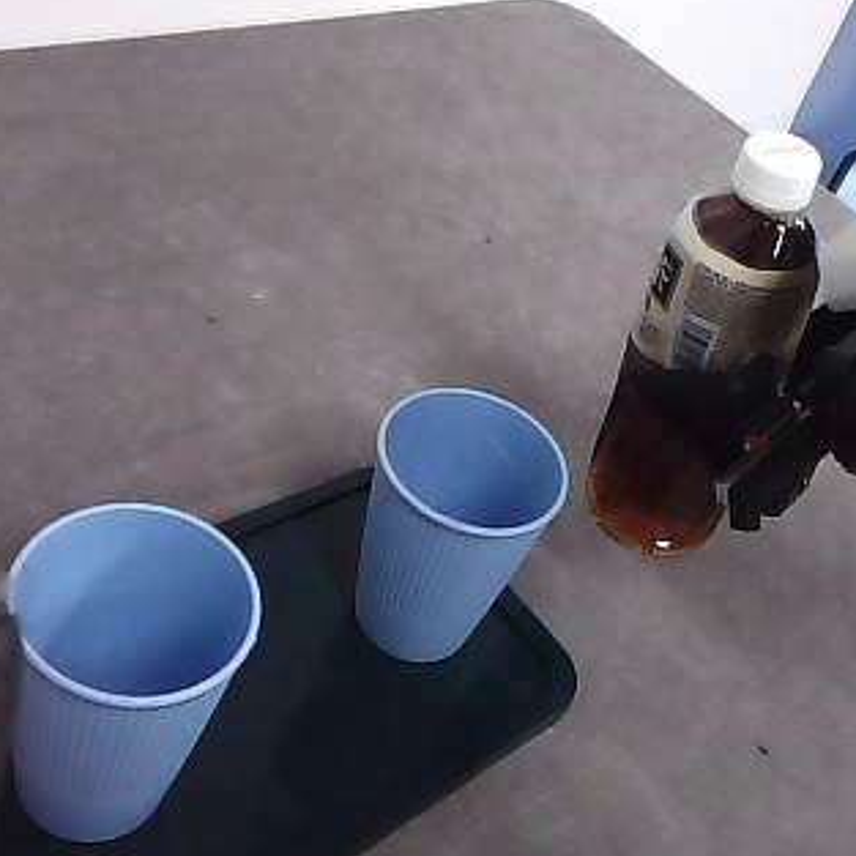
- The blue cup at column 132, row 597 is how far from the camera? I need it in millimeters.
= 463
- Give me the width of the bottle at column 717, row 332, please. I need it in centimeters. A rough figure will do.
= 7
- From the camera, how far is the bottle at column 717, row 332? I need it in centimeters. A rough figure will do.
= 53
